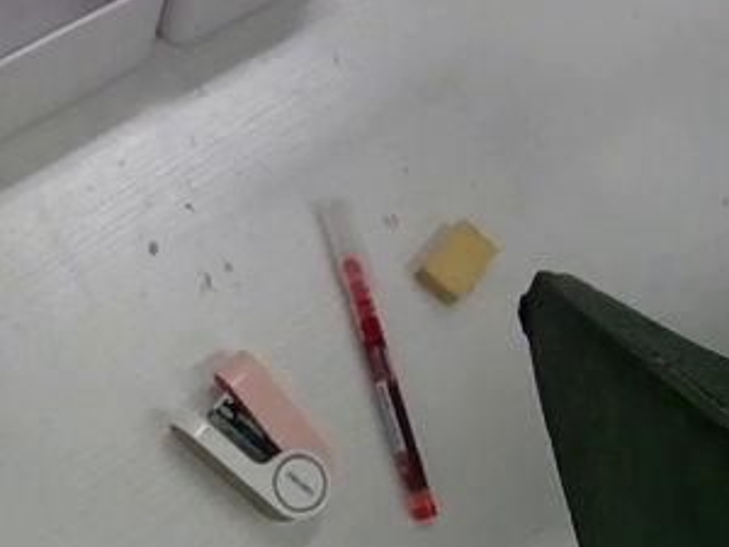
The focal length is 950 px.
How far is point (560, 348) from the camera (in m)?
0.136
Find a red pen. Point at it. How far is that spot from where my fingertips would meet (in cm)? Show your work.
Where the fingertips would meet: at (241, 292), depth ~ 14.9 cm
Red pen: at (334, 212), depth ~ 42.7 cm
Ahead = object depth - fingertip depth = 42.7 - 14.9 = 27.8 cm
Right of the fingertips ~ 3.1 cm
Down from the fingertips ~ -0.5 cm
Distance = sqrt(ahead**2 + right**2 + down**2) = sqrt(27.8**2 + 3.1**2 + (-0.5)**2) = 28.0 cm
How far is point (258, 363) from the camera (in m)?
0.379
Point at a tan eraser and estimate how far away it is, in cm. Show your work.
Location: (458, 258)
Edge pixels: (433, 290), (477, 232)
Span in the image = sqrt((477 - 433)**2 + (290 - 232)**2) = 73 px
True span ~ 3.4 cm
Distance from the camera = focal length * true span / span in the image = 950 * 3.4 / 73 = 44.2 cm
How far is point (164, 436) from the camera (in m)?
0.379
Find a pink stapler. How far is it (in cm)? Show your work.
Location: (253, 436)
Edge pixels: (219, 399), (328, 495)
Span in the image = sqrt((328 - 219)**2 + (495 - 399)**2) = 145 px
True span ~ 5.5 cm
Distance from the camera = focal length * true span / span in the image = 950 * 5.5 / 145 = 36.0 cm
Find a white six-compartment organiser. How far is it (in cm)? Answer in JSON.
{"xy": [25, 3], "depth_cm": 40.9}
